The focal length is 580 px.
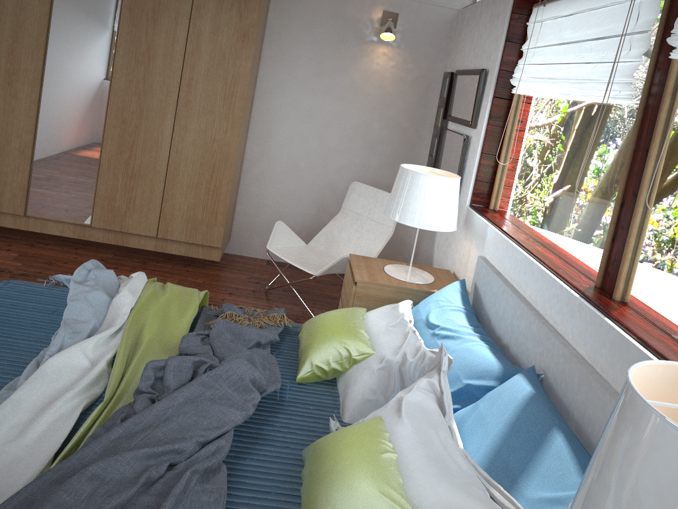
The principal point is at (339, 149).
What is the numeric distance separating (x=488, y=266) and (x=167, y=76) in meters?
2.34

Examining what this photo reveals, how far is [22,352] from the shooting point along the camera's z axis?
211 cm

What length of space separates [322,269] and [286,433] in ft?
5.08

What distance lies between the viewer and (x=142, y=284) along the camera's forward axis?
267 cm

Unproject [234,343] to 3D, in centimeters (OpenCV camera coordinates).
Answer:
(-40, 74, 221)

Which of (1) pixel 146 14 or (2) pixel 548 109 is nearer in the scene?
(2) pixel 548 109

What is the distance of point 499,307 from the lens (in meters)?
2.56

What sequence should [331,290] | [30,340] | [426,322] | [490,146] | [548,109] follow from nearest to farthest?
1. [30,340]
2. [426,322]
3. [548,109]
4. [490,146]
5. [331,290]

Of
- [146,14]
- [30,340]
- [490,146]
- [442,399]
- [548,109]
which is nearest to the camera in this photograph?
[442,399]

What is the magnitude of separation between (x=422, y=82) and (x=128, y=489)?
3571 mm

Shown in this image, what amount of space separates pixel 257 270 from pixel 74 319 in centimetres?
205

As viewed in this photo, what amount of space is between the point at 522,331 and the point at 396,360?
54 centimetres

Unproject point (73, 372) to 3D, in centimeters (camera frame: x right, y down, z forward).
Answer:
(-90, 76, 196)

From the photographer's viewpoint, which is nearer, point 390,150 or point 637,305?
point 637,305

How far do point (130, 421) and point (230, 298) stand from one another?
6.88ft

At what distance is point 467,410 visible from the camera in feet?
6.43

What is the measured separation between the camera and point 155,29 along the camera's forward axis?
3.74 m

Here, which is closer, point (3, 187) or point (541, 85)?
point (541, 85)

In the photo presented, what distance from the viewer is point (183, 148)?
385 cm

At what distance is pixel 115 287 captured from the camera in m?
2.69

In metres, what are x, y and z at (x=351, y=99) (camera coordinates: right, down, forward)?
(0.09, -0.39, 4.46)

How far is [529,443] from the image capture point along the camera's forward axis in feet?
5.56

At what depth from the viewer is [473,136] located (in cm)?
350
